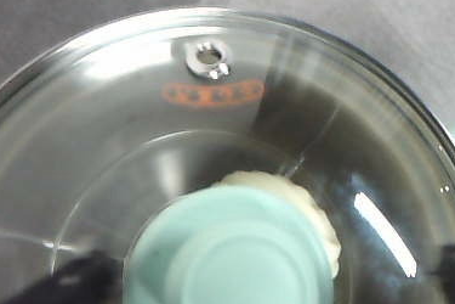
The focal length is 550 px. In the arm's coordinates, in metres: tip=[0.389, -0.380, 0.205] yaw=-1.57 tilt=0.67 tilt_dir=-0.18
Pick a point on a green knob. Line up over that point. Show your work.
Green knob: at (235, 291)
Going straight down, the gripper lands at: (279, 264)
Gap right in the picture ≈ -0.010 m
Gap up in the picture ≈ -0.006 m
Picture right, in the arm's axes = (cos(yaw), sin(yaw)) = (cos(-1.57), sin(-1.57)) = (0.001, -1.000)
Picture up, in the arm's axes = (-sin(yaw), cos(yaw)) = (1.000, 0.001)
Move = gap right × picture right + gap up × picture up = -0.010 × (0.001, -1.000) + (-0.006) × (1.000, 0.001) = (-0.006, 0.010) m
Target = tip + move = (0.389, -0.380) + (-0.006, 0.010) = (0.383, -0.370) m
Length of the move = √((-0.006)² + 0.010²) = 0.012 m
Lined up to begin with (within 0.02 m)? 0.012 < 0.02, so yes
